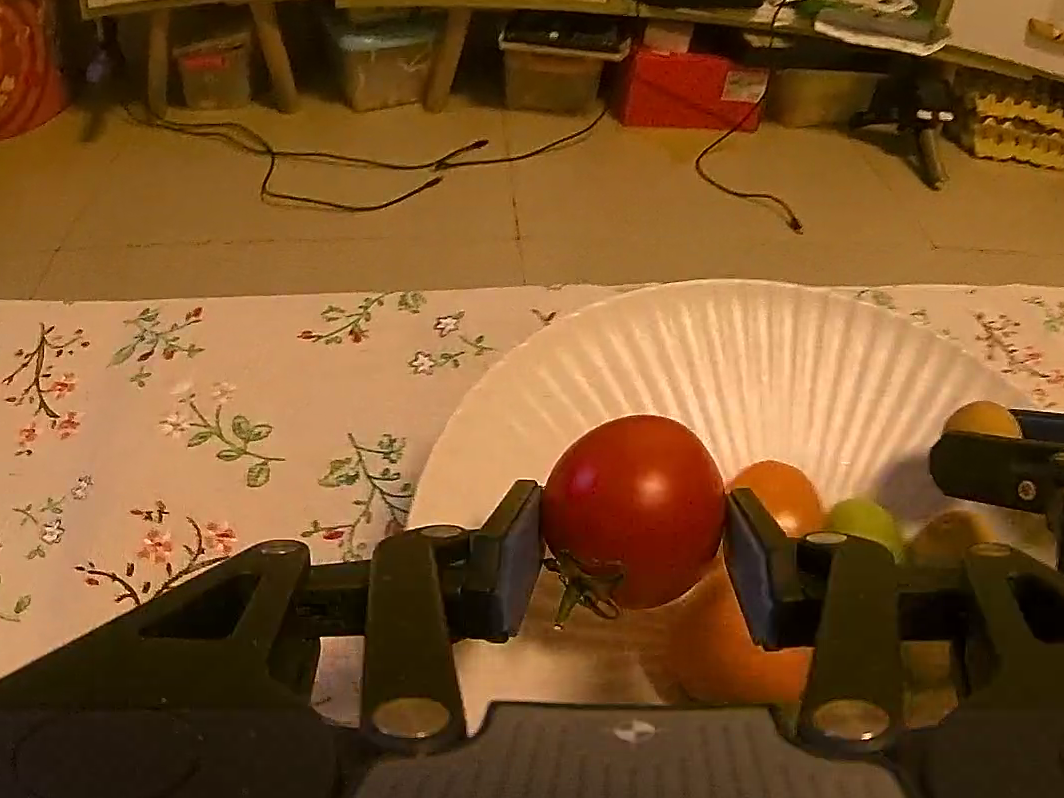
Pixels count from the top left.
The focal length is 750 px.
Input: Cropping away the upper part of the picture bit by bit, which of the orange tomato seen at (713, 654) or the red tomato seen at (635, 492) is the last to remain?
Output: The orange tomato.
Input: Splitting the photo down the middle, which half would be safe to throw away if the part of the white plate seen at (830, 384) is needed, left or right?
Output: Left.
